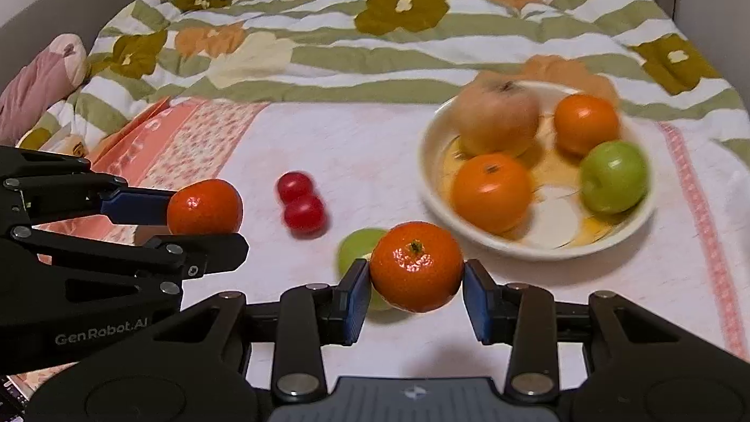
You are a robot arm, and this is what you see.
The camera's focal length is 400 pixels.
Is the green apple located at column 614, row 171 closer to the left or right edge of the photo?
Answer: right
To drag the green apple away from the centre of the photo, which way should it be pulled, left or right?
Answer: right
